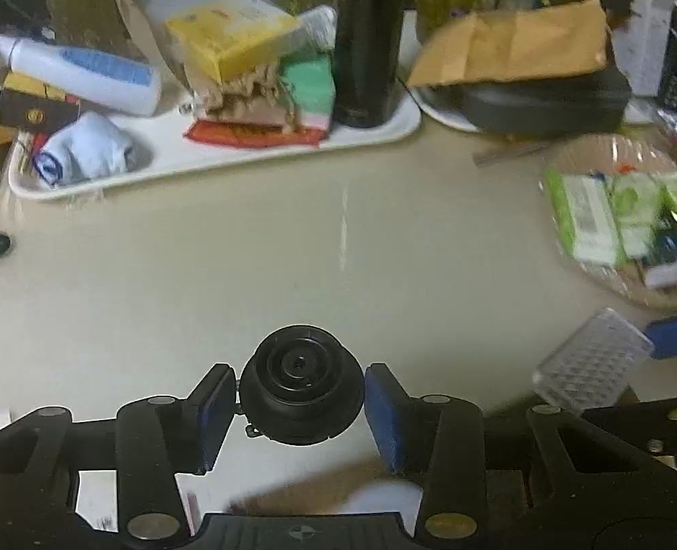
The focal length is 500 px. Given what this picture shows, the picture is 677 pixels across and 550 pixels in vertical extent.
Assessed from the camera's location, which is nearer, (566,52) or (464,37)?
(566,52)

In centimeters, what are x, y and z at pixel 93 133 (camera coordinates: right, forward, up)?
(-22.5, 41.2, 13.1)

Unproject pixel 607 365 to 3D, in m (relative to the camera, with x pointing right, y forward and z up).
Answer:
(0.112, 0.186, -0.038)

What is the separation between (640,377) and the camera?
346 millimetres

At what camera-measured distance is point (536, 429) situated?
0.291 ft

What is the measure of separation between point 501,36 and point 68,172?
1.423 feet

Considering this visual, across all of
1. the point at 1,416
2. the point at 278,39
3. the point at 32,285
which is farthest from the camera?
the point at 278,39

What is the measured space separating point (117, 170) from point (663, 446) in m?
0.449

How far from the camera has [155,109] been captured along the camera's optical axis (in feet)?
1.602

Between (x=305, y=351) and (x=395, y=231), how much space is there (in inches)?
11.33

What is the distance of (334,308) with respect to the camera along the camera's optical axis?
37.1 cm

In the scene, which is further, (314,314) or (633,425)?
(314,314)

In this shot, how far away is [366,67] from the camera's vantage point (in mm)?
455

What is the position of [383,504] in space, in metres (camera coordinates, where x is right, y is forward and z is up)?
(0.023, 0.222, -0.109)

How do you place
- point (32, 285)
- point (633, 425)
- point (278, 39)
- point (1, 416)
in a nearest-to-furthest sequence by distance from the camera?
point (633, 425) → point (1, 416) → point (32, 285) → point (278, 39)

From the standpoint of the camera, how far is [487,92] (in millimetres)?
449

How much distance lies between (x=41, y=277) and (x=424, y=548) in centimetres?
40.4

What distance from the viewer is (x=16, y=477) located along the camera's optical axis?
0.064m

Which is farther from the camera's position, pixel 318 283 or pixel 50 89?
pixel 50 89

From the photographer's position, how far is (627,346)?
19.4 centimetres

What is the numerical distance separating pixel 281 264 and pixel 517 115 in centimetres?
27.6

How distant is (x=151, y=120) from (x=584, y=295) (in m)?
0.458

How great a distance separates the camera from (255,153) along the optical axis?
1.460 ft
